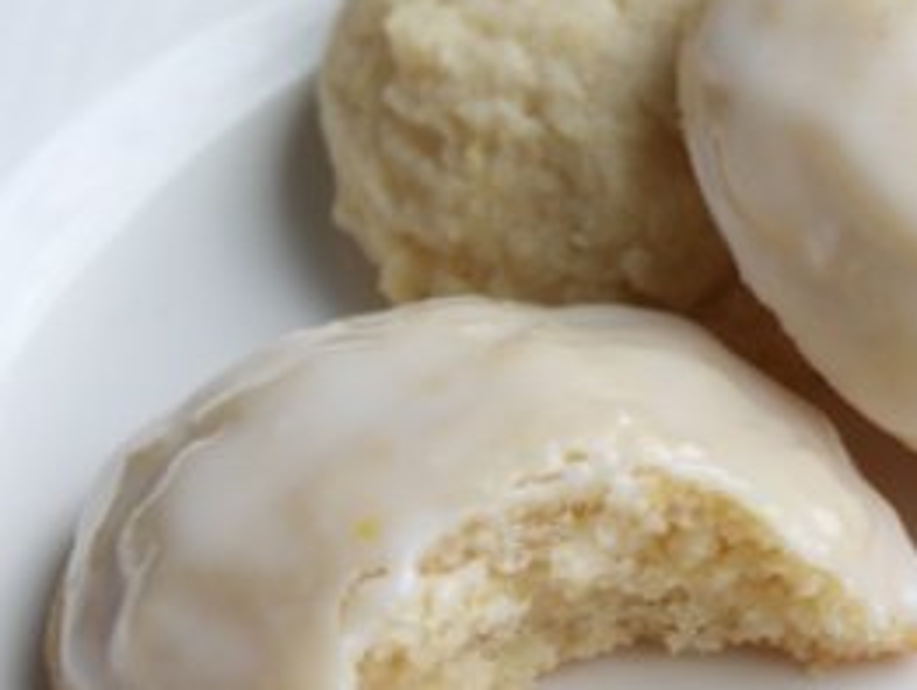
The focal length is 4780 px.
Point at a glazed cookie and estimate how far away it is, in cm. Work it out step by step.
Position in the image: (435, 565)
Endpoints: (57, 684), (834, 439)
Apparent size = sqrt((834 - 57)^2 + (684 - 439)^2) = 815 px
Actual size: about 5.3 cm
Distance = focal length * actual size / apparent size = 4780 * 5.3 / 815 = 31.1 cm
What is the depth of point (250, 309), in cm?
34.8
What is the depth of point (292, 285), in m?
0.35
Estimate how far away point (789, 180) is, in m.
0.32
